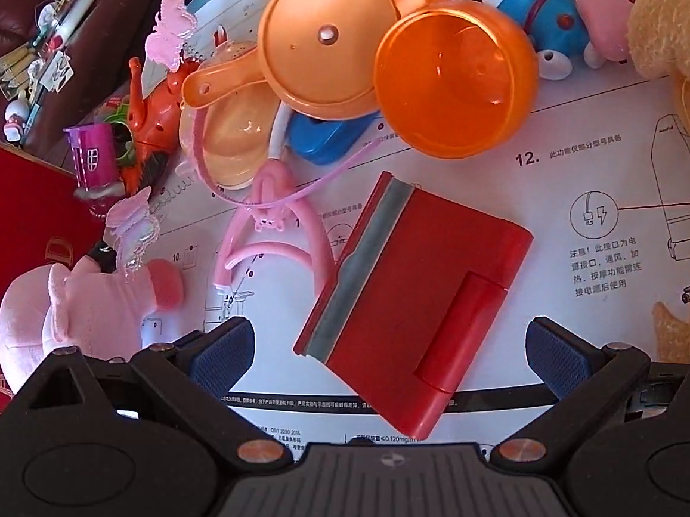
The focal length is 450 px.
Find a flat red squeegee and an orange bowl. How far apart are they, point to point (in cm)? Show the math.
Flat red squeegee: at (417, 288), depth ≈ 19.4 cm
Orange bowl: at (455, 79), depth ≈ 19.0 cm
Offset in the image plane ≈ 9.3 cm
Depth offset = 19.4 − 19.0 = 0.4 cm
Total distance = √(offset in the image plane² + depth offset²) = √(9.3² + 0.4²) = 9.3 cm
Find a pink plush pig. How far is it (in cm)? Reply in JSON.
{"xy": [77, 306], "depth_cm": 22.8}
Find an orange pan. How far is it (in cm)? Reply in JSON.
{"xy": [327, 37], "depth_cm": 21.5}
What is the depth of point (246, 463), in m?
0.053
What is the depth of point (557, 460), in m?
0.055
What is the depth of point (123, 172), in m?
0.371
